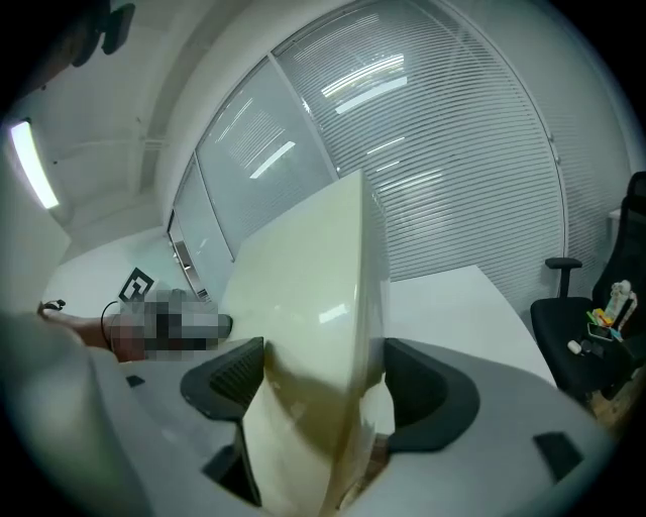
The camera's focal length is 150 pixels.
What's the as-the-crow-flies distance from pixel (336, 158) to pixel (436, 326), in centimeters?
My estimate is 75.0 cm.

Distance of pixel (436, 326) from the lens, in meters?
It's about 0.329 m away.

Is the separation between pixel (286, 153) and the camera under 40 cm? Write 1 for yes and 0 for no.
0

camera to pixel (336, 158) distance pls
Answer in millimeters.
It's 626 mm away.

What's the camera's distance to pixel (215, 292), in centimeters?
I'd say 161.3 cm.

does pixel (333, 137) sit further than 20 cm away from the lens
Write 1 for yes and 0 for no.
1

